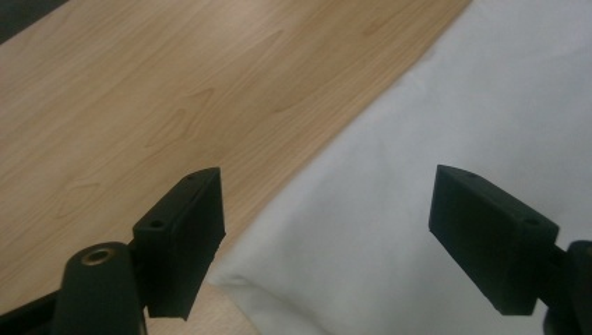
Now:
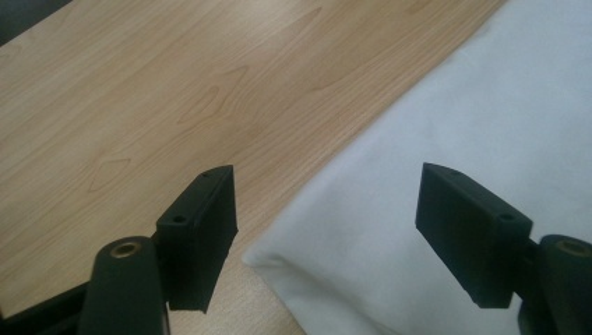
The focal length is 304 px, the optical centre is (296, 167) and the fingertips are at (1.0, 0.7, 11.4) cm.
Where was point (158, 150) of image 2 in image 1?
[126, 173]
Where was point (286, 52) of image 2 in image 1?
[250, 74]
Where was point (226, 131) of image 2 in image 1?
[193, 154]
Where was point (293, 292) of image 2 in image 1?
[258, 308]
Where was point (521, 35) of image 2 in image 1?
[462, 58]
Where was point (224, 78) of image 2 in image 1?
[190, 101]
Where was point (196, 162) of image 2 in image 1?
[164, 185]
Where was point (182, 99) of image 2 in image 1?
[149, 123]
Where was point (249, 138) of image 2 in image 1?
[214, 160]
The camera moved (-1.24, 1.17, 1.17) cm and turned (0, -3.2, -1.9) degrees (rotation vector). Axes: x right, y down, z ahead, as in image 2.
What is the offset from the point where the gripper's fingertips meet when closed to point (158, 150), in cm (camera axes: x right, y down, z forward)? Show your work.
Match in image 1: (126, 173)
Lens distortion: small
Without the rotation = (126, 173) rotated by (0, 3.2, 1.9) degrees = (148, 168)
Shift in y = 168 − 150 = 18 px
Pixels from centre = 168 − 167 = 1 px
Depth = (focal length × move down − pixels from centre × move ahead) ÷ shift = (304 × 1.17 − 1 × 1.17) ÷ 18 = (355.68 − 1.17) ÷ 18 = 354.51 ÷ 18 = 19.7 cm
Right of the camera = (x − centre x) × depth ÷ focal length = (158 − 296) × 19.7 ÷ 304 = -8.9 cm
Down from the camera = (y − centre y) × depth ÷ focal length = (150 − 167) × 19.7 ÷ 304 = -1.1 cm
From the fingertips = (right, down, depth) − fingertips = (-8.9, -1.1, 19.7) − (1.0, 0.7, 11.4) = (-9.9, -1.8, 8.3) cm
Between the fingers? no
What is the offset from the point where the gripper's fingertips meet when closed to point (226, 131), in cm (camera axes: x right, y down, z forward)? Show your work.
Match in image 1: (193, 154)
Lens distortion: small
Without the rotation = (193, 154) rotated by (0, 3.2, 1.9) degrees = (212, 151)
Shift in y = 151 − 131 = 20 px
Pixels from centre = 151 − 167 = -16 px
Depth = (focal length × move down − pixels from centre × move ahead) ÷ shift = (304 × 1.17 − (-16) × 1.17) ÷ 20 = (355.68 − (-18.72)) ÷ 20 = 374.4 ÷ 20 = 18.7 cm
Right of the camera = (x − centre x) × depth ÷ focal length = (226 − 296) × 18.7 ÷ 304 = -4.3 cm
Down from the camera = (y − centre y) × depth ÷ focal length = (131 − 167) × 18.7 ÷ 304 = -2.2 cm
From the fingertips = (right, down, depth) − fingertips = (-4.3, -2.2, 18.7) − (1.0, 0.7, 11.4) = (-5.3, -2.9, 7.3) cm
Between the fingers? no
